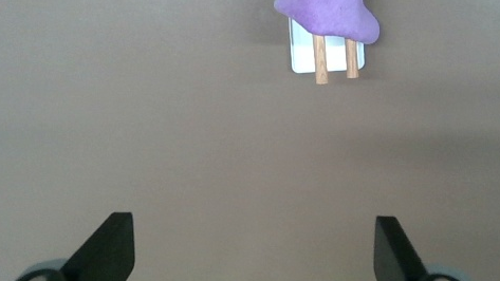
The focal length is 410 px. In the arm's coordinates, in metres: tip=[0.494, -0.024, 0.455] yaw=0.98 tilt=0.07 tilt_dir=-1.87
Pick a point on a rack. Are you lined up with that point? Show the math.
Rack: pixel (320, 56)
Spot straight below the gripper: (295, 92)
Offset right in the image ≈ 0.036 m
Offset up in the image ≈ 0.059 m
Image right, in the arm's axes = (cos(yaw), sin(yaw)) = (cos(0.98), sin(0.98)) = (0.557, 0.830)
Image up, in the arm's axes = (-sin(yaw), cos(yaw)) = (-0.830, 0.557)
Move = offset right × image right + offset up × image up = 0.036 × (0.557, 0.830) + 0.059 × (-0.830, 0.557) = (-0.029, 0.063) m
Target = tip + move = (0.494, -0.024) + (-0.029, 0.063) = (0.465, 0.039) m
Length of the move = √((-0.029)² + 0.063²) = 0.069 m
Lined up (within 0.02 m)? 0.069 ≥ 0.02, so no
